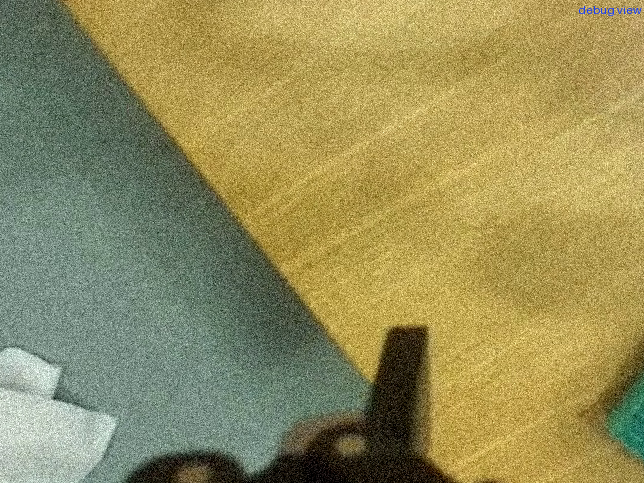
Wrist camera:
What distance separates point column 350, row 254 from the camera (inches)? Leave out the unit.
12.8
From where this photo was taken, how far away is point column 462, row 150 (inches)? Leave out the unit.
12.2
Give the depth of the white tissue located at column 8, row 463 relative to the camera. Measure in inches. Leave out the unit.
27.0
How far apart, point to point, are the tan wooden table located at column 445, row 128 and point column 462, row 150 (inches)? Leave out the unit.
0.4
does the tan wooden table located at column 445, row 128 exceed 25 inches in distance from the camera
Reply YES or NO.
NO
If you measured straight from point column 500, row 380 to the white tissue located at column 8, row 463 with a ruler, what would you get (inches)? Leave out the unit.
18.4
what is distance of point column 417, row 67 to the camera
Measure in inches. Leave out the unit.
12.0
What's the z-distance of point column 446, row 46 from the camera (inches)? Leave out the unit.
11.8
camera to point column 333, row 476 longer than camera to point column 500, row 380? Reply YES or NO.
NO
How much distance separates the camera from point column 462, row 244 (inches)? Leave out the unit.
12.6
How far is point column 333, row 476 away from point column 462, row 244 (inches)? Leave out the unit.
8.5
